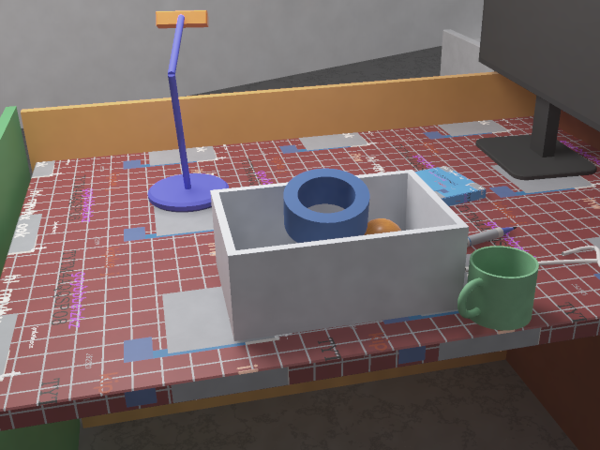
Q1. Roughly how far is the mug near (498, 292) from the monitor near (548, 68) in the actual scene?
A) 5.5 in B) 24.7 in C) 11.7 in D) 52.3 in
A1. B

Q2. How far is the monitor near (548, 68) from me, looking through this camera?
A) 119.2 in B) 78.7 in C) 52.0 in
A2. C

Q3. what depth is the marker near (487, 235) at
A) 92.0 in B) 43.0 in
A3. B

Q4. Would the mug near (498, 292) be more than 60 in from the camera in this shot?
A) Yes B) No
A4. B

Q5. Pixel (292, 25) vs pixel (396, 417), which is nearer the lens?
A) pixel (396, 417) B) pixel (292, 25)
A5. A

